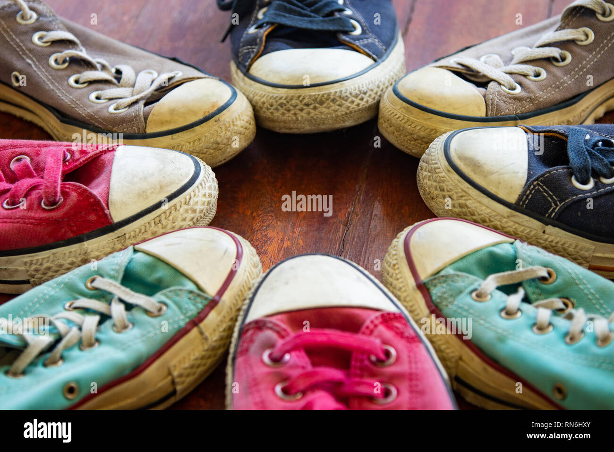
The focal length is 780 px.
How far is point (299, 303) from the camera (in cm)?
36.8
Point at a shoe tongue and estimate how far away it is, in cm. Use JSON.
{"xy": [329, 323], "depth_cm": 36.3}
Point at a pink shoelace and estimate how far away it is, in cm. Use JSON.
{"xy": [327, 374], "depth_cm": 34.6}
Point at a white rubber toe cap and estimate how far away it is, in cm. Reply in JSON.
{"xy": [316, 288], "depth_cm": 37.4}
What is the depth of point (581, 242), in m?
0.412
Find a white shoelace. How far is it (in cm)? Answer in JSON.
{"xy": [83, 323], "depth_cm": 37.2}
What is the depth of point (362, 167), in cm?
49.6
